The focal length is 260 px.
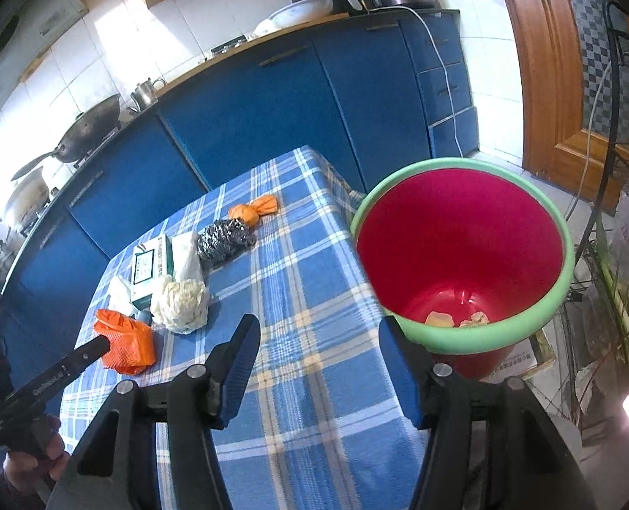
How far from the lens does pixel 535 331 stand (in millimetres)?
128

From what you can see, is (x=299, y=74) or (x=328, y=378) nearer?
(x=328, y=378)

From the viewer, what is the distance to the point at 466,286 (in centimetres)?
40.6

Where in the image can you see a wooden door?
(547, 59)

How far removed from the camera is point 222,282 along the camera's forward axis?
0.262m

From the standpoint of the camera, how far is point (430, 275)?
41.8cm

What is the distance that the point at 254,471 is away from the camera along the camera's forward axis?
11.9cm

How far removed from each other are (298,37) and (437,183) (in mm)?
606

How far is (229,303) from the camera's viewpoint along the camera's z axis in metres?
0.236

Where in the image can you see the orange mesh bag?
(127, 346)

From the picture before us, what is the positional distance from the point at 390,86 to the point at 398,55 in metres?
0.139

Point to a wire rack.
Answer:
[611, 122]

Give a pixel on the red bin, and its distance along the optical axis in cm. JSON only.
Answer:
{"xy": [458, 236], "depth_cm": 35.0}

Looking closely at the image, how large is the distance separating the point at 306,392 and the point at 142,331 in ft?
0.614

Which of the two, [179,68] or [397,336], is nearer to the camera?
[397,336]

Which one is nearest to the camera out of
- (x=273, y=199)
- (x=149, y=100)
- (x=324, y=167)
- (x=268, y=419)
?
(x=268, y=419)

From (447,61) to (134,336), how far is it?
1309mm

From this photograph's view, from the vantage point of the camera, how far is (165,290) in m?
0.203

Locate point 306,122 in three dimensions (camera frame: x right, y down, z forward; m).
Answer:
(-0.024, -0.395, 0.705)

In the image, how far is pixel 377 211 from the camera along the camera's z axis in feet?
1.023

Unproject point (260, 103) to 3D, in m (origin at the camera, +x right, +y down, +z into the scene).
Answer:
(-0.151, -0.414, 0.612)
